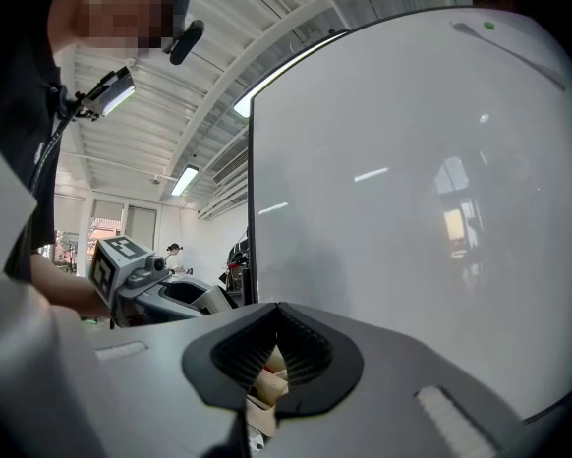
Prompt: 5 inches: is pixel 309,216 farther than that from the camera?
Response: yes

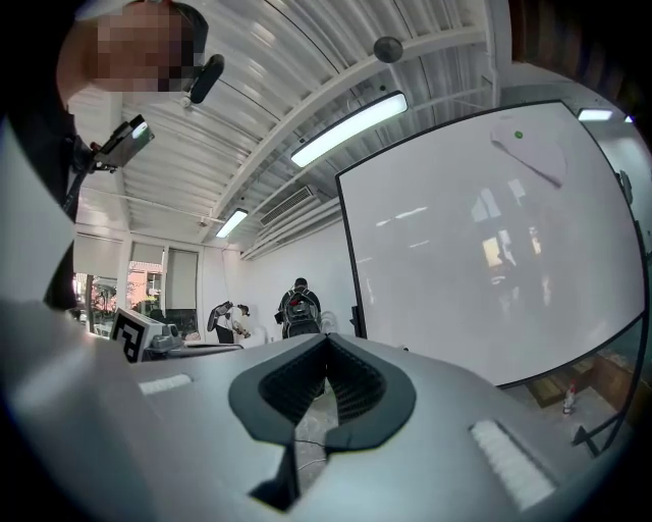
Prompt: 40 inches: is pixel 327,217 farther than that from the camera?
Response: yes

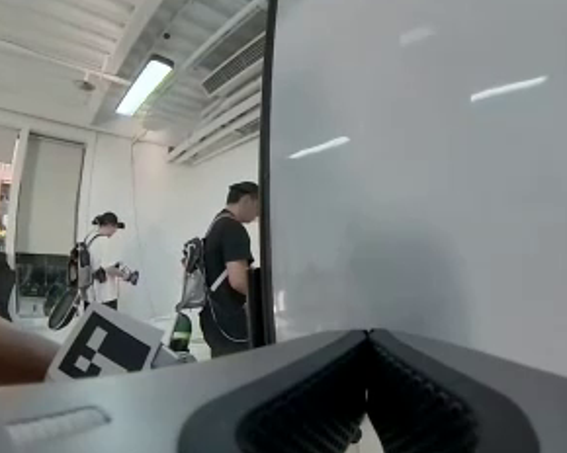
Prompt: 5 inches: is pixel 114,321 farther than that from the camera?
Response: yes

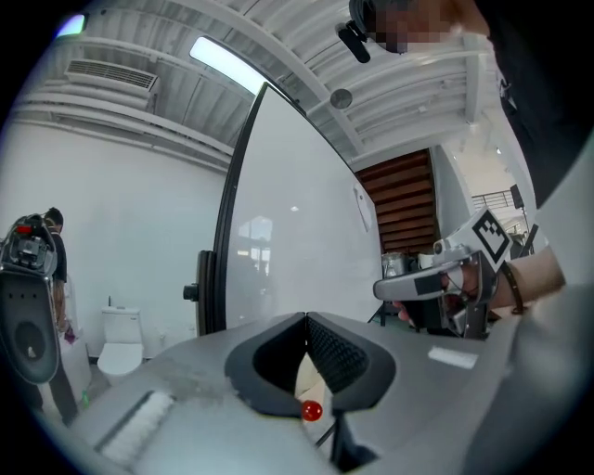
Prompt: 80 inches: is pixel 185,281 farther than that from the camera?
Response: no

